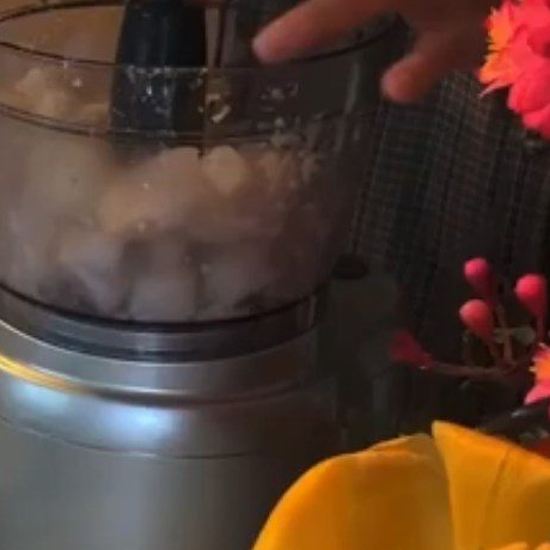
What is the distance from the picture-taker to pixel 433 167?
93cm

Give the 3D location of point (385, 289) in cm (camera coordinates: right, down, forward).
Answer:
(6, 1, 82)

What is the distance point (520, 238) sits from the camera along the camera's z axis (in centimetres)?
89

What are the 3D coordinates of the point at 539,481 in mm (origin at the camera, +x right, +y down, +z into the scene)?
(82, 64, 506)

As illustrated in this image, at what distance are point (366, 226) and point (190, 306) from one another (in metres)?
0.25

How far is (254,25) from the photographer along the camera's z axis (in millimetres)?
726

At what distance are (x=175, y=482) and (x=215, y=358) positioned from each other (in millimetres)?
58

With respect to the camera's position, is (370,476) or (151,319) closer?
(370,476)

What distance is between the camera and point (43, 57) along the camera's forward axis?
73 centimetres

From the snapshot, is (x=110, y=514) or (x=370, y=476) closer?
(x=370, y=476)

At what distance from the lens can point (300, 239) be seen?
0.76m

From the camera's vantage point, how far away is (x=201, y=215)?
0.72 metres

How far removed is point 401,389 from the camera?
0.79 m

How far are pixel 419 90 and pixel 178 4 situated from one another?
192 mm

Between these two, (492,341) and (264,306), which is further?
(264,306)

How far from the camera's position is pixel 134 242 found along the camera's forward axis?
0.72 metres

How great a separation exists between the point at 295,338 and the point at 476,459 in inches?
9.4

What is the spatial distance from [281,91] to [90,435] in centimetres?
18

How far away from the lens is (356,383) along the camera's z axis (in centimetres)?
76

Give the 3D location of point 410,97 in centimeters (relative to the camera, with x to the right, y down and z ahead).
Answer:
(5, -6, 56)

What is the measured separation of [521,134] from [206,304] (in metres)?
0.22
